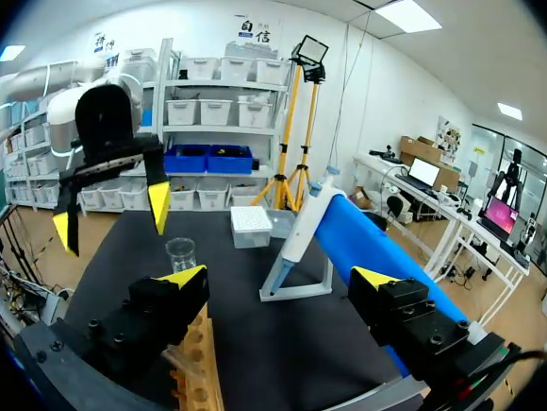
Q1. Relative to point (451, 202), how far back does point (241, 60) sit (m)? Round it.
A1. ~0.3 meters

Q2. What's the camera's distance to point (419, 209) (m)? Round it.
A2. ~2.4 meters

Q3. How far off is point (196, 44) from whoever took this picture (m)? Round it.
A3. ~1.6 meters

